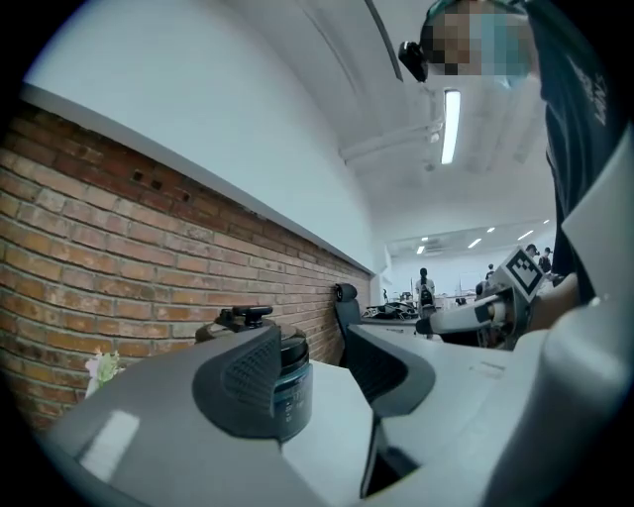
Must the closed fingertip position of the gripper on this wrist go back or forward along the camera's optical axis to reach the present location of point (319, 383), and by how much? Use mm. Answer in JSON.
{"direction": "forward", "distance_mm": 303}

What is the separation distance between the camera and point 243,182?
1.675 feet

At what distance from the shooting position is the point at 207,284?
1.573 feet

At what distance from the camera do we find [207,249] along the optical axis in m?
0.50

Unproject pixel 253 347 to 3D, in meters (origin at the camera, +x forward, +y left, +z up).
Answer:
(0.067, 0.033, -0.049)

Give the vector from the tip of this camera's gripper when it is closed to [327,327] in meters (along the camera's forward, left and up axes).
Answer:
(1.088, -0.089, -0.578)

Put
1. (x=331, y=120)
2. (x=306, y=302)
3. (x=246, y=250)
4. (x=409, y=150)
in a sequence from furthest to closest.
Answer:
(x=409, y=150) > (x=331, y=120) > (x=306, y=302) > (x=246, y=250)

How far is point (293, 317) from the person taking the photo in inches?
34.06

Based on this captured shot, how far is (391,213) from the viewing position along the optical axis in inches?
113.50

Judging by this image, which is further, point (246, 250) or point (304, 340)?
point (246, 250)

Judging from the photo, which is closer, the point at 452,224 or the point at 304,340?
the point at 304,340

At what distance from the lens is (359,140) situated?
1.88 meters

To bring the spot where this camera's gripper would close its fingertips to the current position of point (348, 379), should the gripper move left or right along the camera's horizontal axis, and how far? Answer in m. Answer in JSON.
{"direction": "right", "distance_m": 0.107}

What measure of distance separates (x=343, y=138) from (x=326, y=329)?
245.3 cm

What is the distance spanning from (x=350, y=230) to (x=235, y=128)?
1358 millimetres

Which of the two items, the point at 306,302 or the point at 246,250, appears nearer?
the point at 246,250

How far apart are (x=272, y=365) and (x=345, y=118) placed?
94.82 inches

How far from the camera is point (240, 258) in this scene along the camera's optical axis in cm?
61.7

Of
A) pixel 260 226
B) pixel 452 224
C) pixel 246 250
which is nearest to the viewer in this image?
pixel 246 250

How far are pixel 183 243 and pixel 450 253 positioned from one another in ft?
20.45

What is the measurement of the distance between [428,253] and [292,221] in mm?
5589

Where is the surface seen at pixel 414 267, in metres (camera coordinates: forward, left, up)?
(4.862, -3.586, -0.522)

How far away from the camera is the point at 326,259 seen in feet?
4.35

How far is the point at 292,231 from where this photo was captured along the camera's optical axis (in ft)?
2.92

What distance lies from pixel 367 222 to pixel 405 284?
12.258ft

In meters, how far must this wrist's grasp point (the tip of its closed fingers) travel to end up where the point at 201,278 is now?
0.55

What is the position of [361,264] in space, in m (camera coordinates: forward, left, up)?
(1.888, -0.584, -0.147)
